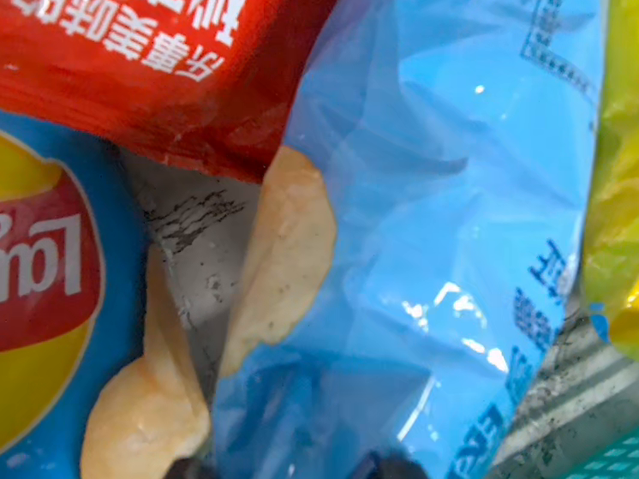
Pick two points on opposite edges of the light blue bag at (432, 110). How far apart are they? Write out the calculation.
Actual span ~ 5.6 cm
Edges: (302, 80), (593, 148)
Span in the image = sqrt((593 - 302)**2 + (148 - 80)**2) = 299 px
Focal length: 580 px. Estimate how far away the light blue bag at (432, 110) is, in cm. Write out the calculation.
Distance from the camera = focal length * actual span / span in the image = 580 * 5.6 / 299 = 10.9 cm
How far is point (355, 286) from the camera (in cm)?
8.9
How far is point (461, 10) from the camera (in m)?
0.108
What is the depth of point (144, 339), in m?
0.163
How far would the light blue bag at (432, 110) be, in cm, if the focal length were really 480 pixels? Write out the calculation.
Distance from the camera = focal length * actual span / span in the image = 480 * 5.6 / 299 = 9.0 cm
